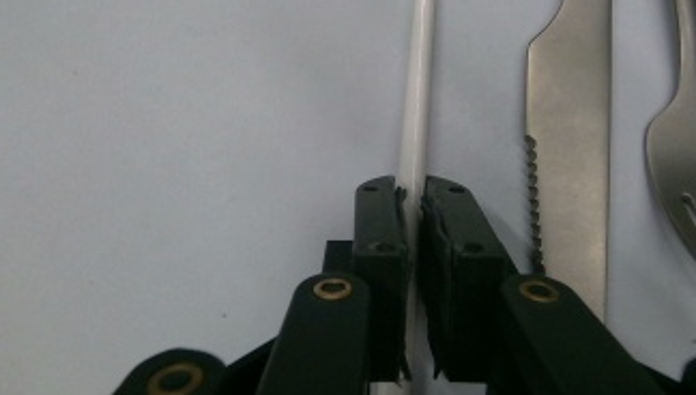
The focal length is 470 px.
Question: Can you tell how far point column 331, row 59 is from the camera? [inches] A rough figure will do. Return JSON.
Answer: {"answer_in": 5}

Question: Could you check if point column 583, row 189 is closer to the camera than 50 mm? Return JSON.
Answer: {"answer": false}

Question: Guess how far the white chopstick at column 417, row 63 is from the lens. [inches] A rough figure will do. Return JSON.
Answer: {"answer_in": 5}

